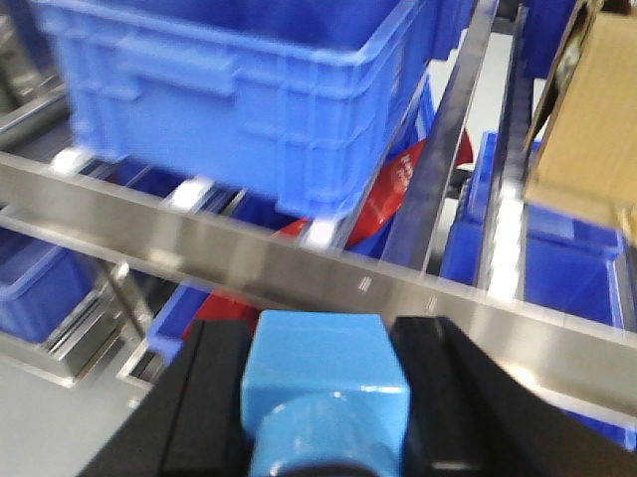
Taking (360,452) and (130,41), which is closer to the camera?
(360,452)

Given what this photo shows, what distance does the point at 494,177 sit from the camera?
0.583 m

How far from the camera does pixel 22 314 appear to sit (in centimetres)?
113.4

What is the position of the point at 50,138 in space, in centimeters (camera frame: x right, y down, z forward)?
(-35.7, -11.2, 66.6)

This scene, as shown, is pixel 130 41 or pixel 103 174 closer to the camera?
pixel 130 41

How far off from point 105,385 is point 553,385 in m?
1.079

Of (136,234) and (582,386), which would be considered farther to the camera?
(136,234)

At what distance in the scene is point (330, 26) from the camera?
726 mm

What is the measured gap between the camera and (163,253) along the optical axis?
1.771 ft

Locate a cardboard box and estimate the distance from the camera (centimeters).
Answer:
(586, 119), 43.6 centimeters

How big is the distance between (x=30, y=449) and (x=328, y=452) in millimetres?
1326

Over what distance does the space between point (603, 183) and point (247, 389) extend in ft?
1.557

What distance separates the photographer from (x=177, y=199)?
1.750 feet

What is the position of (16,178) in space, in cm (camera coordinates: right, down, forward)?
(-33.0, -4.8, 54.5)

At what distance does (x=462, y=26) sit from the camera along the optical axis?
0.707 meters

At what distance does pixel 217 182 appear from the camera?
20.31 inches

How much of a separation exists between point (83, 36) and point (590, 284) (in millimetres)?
1025

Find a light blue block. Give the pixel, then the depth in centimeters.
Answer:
[323,372], 9.0 centimeters

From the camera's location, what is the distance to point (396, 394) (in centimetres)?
8.7
